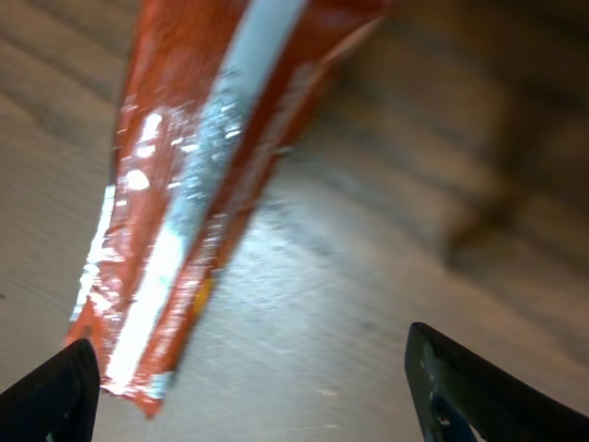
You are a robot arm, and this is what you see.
(1) Say how far the tool tip is from the orange plastic packet. (Unit: centimeters)
Solution: approximately 7 cm
